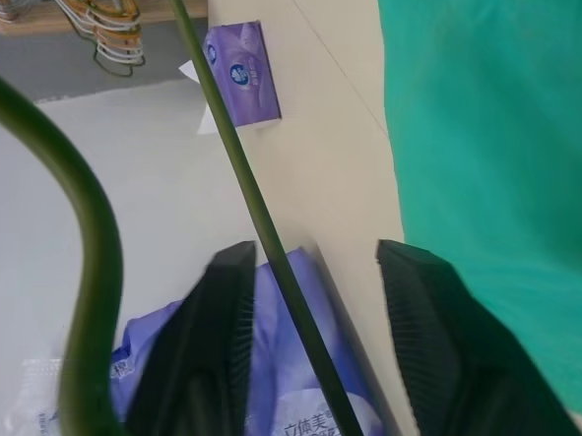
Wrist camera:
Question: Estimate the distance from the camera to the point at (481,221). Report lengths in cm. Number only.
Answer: 19.7

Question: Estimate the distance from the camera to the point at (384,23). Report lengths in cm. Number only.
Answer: 23.0

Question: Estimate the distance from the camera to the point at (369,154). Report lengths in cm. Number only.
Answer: 30.3

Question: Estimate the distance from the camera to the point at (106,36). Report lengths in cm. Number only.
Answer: 53.1

